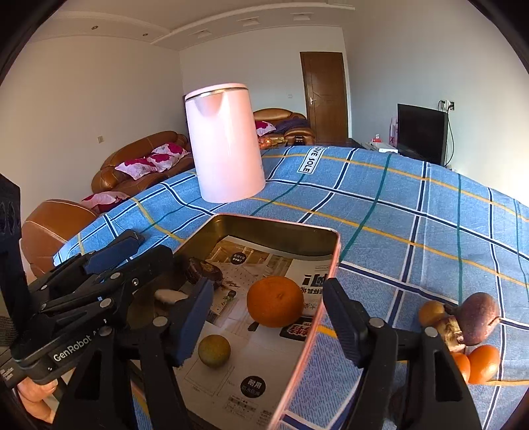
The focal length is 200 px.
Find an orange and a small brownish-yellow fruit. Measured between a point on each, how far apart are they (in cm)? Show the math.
Orange: at (274, 300), depth ≈ 14.4 cm
Small brownish-yellow fruit: at (214, 348), depth ≈ 12.8 cm
Difference in the image plane ≈ 5.7 cm
Depth difference = 14.4 - 12.8 = 1.6 cm
Total distance = √(difference in the image plane² + depth difference²) = √(5.7² + 1.6²) = 5.9 cm
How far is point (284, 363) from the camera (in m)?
0.13
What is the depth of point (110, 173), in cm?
174.3
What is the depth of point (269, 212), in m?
0.32
